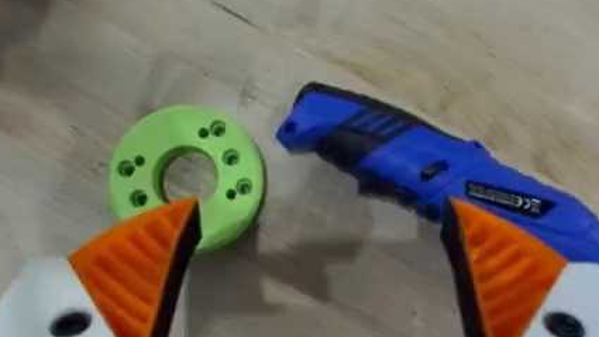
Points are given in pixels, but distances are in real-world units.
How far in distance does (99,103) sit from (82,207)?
6.4 centimetres

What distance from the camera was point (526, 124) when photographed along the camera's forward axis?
1.020 feet

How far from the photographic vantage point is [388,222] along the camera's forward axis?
0.300 meters

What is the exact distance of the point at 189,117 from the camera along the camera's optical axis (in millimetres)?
297

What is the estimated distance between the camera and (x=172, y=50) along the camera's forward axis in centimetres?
32.1

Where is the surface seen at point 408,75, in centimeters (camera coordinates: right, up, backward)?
(6.7, 5.7, -31.8)

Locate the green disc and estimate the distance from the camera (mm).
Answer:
[189,178], 300 mm

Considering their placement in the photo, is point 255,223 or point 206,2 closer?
point 255,223

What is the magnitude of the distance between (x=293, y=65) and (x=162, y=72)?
0.263 feet

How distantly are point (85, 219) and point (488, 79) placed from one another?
255 mm

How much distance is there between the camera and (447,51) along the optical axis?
1.052 feet

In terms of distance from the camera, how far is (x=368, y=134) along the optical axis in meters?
0.270

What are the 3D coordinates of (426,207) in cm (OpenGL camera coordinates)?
(6.7, -2.1, -27.0)

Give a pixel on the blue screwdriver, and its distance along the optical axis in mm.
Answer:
(446, 174), 261 mm

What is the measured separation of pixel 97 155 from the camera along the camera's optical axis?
0.308 metres

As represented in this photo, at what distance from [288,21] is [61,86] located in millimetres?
144

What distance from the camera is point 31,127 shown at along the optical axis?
311 millimetres

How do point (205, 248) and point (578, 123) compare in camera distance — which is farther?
point (578, 123)
